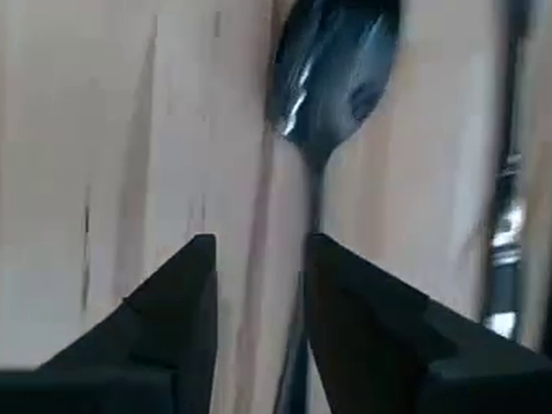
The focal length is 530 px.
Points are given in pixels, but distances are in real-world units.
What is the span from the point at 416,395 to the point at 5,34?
13.8 cm

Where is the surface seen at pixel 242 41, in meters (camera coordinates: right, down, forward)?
(-0.011, -0.054, 0.170)

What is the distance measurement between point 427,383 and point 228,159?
0.407 feet

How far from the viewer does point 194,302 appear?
0.246 ft

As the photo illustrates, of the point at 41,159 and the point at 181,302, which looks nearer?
the point at 181,302

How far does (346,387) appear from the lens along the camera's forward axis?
8.5 cm

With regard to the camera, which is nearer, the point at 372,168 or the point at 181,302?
the point at 181,302

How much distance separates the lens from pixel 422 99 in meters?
0.207

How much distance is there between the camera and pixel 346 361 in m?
0.084

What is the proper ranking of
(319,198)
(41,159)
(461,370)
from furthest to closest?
(319,198)
(41,159)
(461,370)

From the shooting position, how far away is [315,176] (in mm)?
192

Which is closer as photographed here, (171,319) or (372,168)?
(171,319)

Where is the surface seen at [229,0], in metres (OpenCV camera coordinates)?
(-0.015, -0.066, 0.165)

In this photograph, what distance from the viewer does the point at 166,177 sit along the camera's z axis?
0.552ft

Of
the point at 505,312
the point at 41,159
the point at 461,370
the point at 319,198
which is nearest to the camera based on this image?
the point at 461,370

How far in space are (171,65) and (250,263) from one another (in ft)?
0.243

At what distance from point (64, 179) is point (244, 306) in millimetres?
78

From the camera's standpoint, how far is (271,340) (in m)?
0.198

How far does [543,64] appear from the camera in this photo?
22.8 centimetres

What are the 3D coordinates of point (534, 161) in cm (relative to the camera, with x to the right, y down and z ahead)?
(10.8, -2.0, 23.8)

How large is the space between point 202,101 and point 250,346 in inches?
3.54

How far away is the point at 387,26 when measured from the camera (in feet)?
0.574

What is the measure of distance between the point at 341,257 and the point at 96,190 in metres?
0.094
